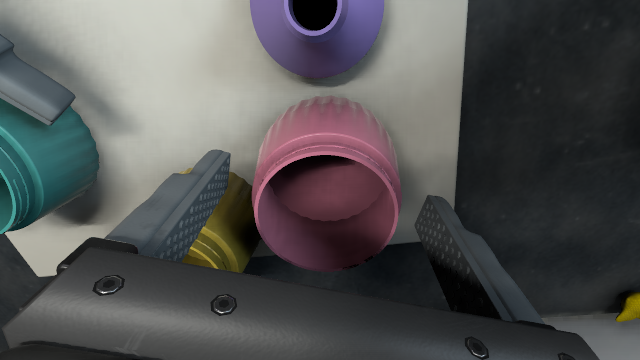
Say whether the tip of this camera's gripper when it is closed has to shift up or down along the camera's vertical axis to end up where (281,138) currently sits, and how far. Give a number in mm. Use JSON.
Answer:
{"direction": "up", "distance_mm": 24}

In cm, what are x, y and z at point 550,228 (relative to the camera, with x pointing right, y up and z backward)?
(16.6, -3.5, -21.7)

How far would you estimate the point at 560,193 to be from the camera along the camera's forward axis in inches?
8.02

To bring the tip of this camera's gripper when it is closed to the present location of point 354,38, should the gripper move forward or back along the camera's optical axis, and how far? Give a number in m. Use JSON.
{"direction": "back", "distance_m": 0.018}

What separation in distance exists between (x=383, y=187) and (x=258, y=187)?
0.081 metres

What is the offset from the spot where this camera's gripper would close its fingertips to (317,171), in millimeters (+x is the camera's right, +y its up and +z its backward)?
(-5, 10, -24)

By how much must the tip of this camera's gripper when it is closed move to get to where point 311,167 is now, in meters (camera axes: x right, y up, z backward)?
(-0.009, 0.013, -0.023)

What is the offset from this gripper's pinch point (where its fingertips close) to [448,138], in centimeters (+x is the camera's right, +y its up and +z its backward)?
(7.3, 3.0, -2.8)

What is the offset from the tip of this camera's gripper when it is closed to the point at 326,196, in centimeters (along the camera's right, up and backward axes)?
(0.0, -0.5, -3.1)

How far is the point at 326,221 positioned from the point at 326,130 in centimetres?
7.9

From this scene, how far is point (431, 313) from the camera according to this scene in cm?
6.5

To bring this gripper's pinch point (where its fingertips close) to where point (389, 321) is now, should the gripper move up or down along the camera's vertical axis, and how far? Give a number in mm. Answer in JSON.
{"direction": "down", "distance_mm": 23}

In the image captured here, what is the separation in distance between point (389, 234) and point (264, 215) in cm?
5.9

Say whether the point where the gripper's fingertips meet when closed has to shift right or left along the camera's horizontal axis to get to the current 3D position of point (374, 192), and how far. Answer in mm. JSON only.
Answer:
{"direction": "right", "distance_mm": 29}

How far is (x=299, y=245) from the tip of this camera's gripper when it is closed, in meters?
0.033

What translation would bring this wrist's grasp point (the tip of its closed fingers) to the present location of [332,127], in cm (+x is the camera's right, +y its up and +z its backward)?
(0.2, 2.8, 2.2)

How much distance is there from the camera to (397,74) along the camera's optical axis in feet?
0.540

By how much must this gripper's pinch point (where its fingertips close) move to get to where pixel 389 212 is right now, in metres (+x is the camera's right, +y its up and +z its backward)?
(0.029, -0.010, 0.011)

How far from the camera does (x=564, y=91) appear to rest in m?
0.174

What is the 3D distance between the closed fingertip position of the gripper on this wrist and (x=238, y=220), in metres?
0.056
